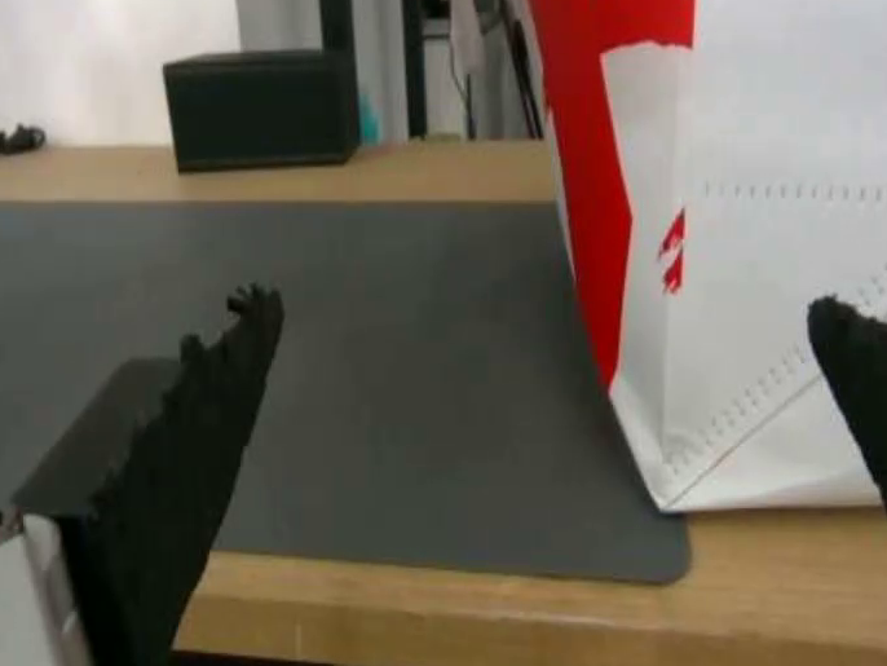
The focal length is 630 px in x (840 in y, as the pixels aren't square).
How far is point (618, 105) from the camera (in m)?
0.243
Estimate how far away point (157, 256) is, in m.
0.552
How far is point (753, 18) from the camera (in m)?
0.226
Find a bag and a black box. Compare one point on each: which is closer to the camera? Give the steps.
Bag: at (826, 57), depth: about 22.6 cm
Black box: at (279, 106), depth: about 74.8 cm
Compare the depths: 22.6 < 74.8
Closer: bag
